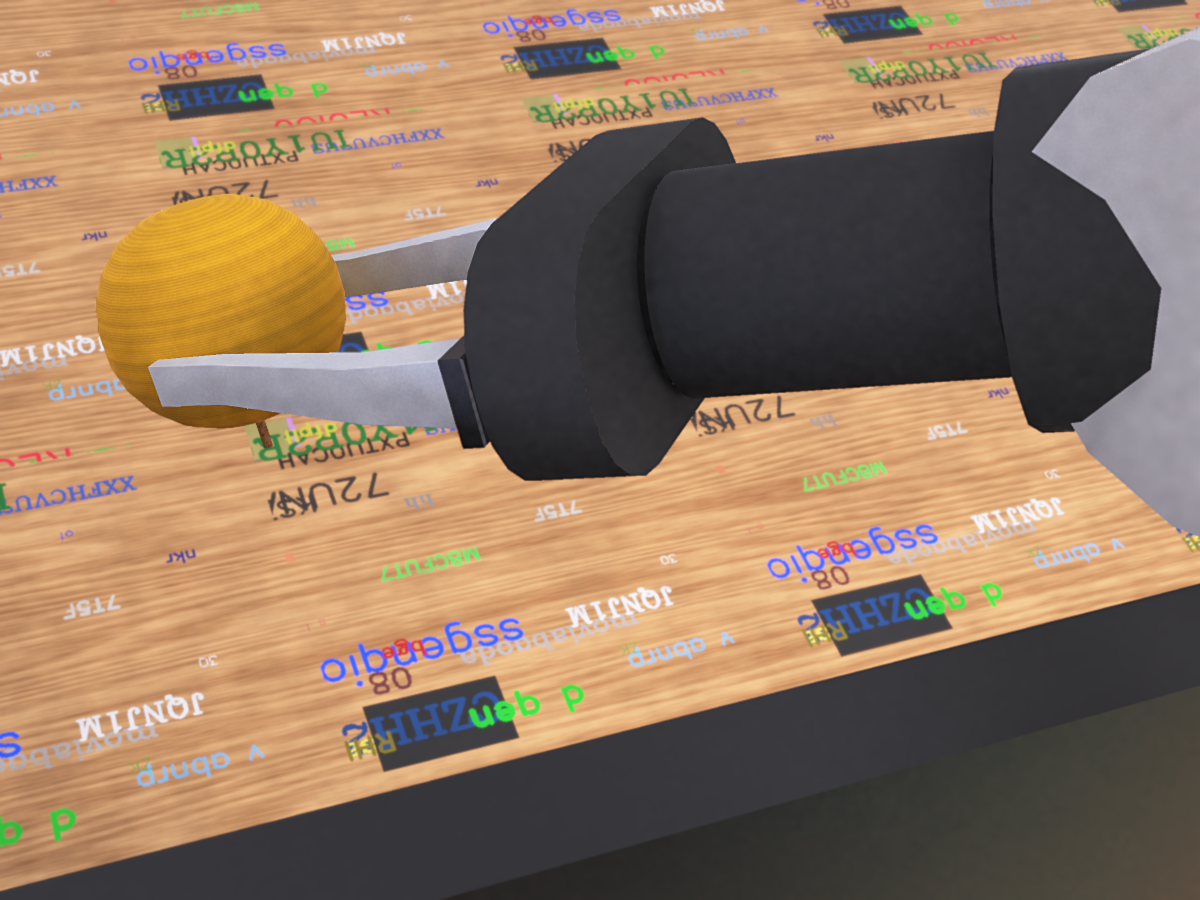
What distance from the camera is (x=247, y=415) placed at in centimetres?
42.4

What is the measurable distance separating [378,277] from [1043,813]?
0.23 meters

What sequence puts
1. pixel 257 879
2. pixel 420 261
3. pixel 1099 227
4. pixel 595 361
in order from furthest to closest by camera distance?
1. pixel 420 261
2. pixel 595 361
3. pixel 1099 227
4. pixel 257 879

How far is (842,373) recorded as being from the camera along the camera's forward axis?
35.9cm

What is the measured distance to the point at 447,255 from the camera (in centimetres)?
44.9

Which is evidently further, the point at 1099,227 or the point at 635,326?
the point at 635,326

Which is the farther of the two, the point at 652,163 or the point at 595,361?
the point at 652,163

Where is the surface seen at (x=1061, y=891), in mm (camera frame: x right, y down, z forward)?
(101, 97, 370)

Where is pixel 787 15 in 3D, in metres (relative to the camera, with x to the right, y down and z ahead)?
(0.218, -0.504, 1.962)

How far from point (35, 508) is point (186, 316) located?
1014mm

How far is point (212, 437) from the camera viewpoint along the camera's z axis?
4.680ft

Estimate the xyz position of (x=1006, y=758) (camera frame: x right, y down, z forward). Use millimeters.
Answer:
(72, 54, 298)

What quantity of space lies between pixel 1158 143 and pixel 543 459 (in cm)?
13.6

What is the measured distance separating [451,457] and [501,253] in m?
1.11

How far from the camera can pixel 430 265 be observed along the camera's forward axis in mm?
451

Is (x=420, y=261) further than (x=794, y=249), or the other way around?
(x=420, y=261)

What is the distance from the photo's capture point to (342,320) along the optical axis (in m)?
0.43

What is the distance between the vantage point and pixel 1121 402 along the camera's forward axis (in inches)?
12.92

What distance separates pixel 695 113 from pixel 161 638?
0.85m

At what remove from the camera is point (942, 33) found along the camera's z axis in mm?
1984

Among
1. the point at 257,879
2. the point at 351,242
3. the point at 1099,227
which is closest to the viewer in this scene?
the point at 257,879

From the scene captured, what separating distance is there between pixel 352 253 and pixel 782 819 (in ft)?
0.76

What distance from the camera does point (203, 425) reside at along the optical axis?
42.8 centimetres
